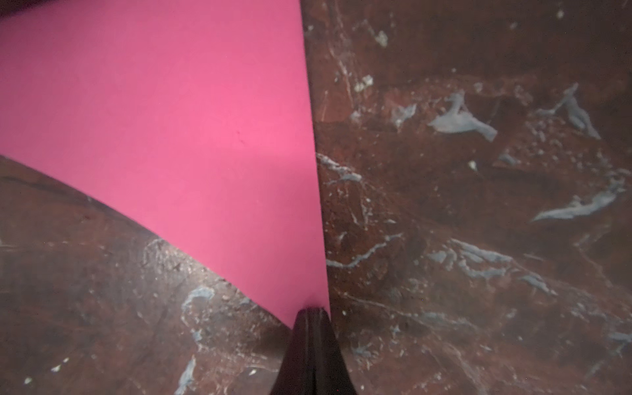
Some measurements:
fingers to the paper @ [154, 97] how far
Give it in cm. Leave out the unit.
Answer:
10.2
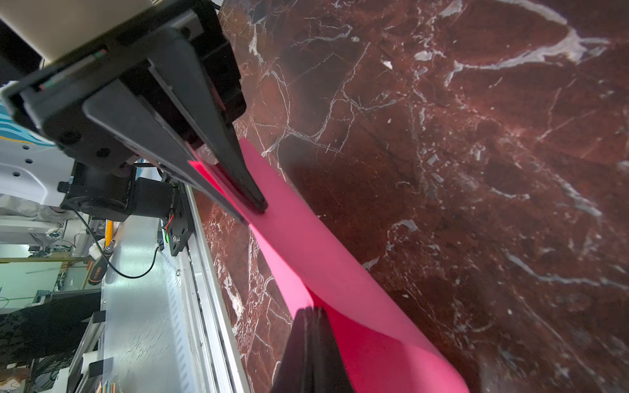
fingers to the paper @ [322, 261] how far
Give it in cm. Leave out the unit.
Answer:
2.6
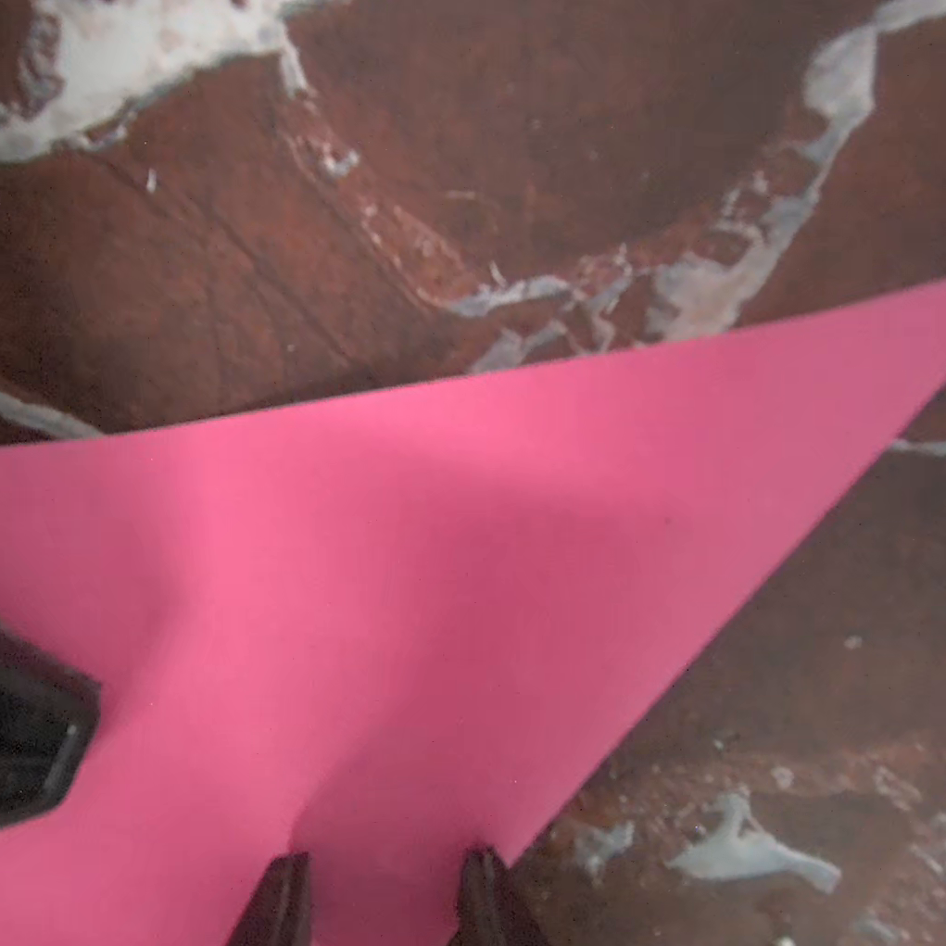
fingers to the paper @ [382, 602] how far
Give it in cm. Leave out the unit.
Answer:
4.1
